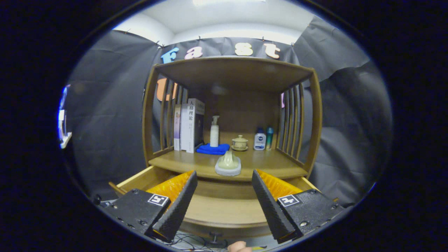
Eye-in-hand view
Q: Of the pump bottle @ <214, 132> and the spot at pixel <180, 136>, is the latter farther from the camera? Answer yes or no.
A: No.
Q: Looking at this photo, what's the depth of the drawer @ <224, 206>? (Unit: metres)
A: 0.255 meters.
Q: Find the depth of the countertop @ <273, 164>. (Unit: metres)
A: 0.359 meters.
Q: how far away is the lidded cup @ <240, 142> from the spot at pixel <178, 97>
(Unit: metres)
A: 0.410 meters.
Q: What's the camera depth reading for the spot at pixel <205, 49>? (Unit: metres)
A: 0.942 meters.
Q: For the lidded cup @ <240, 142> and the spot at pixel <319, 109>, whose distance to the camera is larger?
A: The lidded cup @ <240, 142>.
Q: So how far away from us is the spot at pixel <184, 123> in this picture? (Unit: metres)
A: 0.476 meters.
